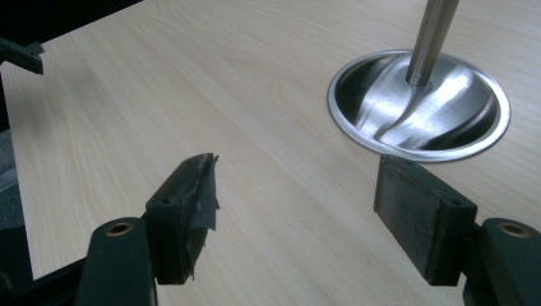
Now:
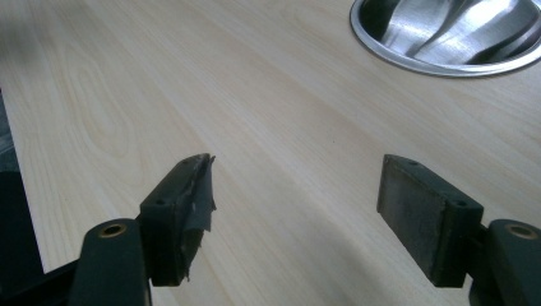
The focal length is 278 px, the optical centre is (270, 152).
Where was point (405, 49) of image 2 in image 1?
[373, 130]
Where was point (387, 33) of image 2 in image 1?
[358, 115]
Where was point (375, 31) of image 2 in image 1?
[349, 112]
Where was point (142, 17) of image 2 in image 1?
[143, 89]
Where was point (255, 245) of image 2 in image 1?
out of view
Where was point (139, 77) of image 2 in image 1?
[138, 152]
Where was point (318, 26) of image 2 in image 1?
[299, 103]
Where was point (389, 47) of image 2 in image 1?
[360, 130]
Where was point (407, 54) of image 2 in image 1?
[376, 136]
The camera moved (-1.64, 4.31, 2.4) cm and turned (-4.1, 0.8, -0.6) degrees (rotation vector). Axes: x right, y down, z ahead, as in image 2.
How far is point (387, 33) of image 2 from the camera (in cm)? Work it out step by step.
Match in image 1: (358, 115)
Lens distortion: small
Without the rotation = (358, 115) rotated by (4.1, -0.8, 0.6) degrees = (355, 96)
Shift in y = 96 - 33 = 63 px
Pixels from centre = 96 - 152 = -56 px
Depth = (focal length · move down - pixels from centre · move ahead) / shift = (278 · 4.31 - (-56) · 2.4) / 63 = (1198.18 - (-134.4)) / 63 = 1332.58 / 63 = 21.2 cm
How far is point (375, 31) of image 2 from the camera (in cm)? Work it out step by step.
Match in image 1: (349, 112)
Lens distortion: small
Without the rotation = (349, 112) rotated by (4.1, -0.8, 0.6) degrees = (346, 92)
Shift in y = 92 - 31 = 61 px
Pixels from centre = 92 - 152 = -60 px
Depth = (focal length · move down - pixels from centre · move ahead) / shift = (278 · 4.31 - (-60) · 2.4) / 61 = (1198.18 - (-144)) / 61 = 1342.18 / 61 = 22.0 cm
